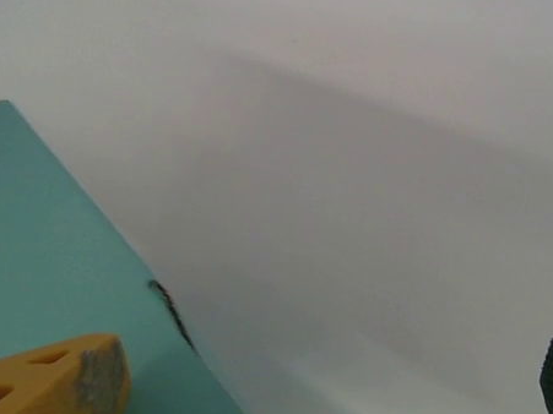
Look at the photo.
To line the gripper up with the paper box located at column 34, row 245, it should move 8.2cm to the left and 0.1cm up.
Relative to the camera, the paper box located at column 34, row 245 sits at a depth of 12.9cm.
